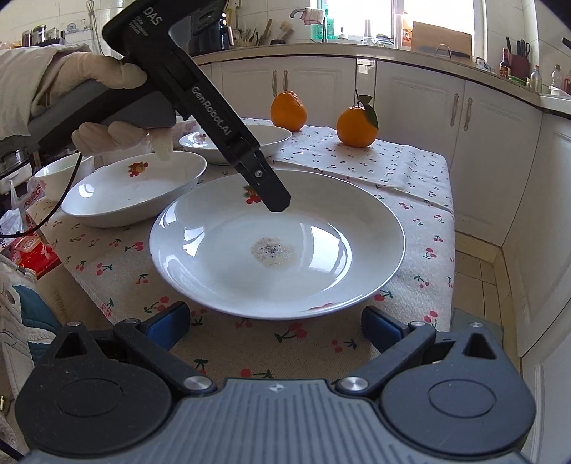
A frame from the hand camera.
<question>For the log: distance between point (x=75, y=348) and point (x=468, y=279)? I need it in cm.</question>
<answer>124.6 centimetres</answer>
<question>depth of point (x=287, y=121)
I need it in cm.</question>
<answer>53.3 centimetres</answer>
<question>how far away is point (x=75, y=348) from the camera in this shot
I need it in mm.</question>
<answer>67 millimetres</answer>
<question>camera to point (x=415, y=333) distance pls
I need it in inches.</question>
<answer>3.1 inches</answer>
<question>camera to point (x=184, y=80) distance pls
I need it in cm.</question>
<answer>12.6 centimetres</answer>
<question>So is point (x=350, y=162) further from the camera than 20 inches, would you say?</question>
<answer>no</answer>
